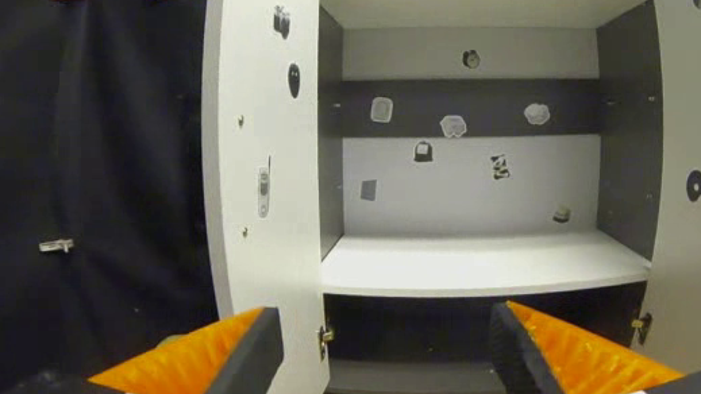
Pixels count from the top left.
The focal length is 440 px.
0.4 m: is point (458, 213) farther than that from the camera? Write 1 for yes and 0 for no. 1
